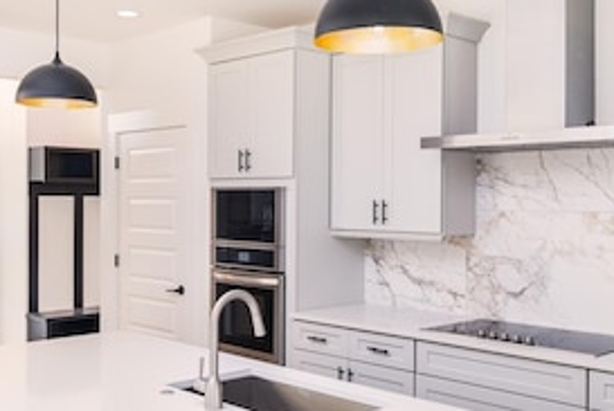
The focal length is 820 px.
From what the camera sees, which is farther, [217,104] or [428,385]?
[217,104]

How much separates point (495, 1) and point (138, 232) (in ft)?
9.22

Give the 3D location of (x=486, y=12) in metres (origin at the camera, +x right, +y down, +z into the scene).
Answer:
(0.94, -1.01, 4.29)

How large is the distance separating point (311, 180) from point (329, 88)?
1.82 feet

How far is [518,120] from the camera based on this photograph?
378 centimetres

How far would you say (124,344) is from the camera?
10.9 ft

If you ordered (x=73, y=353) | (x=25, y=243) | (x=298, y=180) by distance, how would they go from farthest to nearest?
(x=25, y=243) > (x=298, y=180) > (x=73, y=353)

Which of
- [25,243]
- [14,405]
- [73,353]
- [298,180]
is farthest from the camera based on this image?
[25,243]

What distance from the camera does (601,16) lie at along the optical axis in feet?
12.5

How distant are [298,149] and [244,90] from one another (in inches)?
21.7

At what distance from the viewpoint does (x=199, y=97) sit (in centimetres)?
517

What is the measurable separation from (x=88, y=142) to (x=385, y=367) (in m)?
4.79

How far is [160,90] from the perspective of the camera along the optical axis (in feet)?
18.1

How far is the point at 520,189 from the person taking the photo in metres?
4.12

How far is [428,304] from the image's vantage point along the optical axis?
14.9 ft

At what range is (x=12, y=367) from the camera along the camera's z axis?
2.89m

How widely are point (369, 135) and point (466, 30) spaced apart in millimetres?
747

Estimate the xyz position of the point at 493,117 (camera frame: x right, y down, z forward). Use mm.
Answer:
(983, -459, 4304)

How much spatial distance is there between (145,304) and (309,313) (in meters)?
1.53

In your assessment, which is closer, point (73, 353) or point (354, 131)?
point (73, 353)

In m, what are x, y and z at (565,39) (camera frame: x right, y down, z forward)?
(1.15, -0.74, 3.65)

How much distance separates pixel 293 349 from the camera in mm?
4449

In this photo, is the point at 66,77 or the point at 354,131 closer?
the point at 66,77
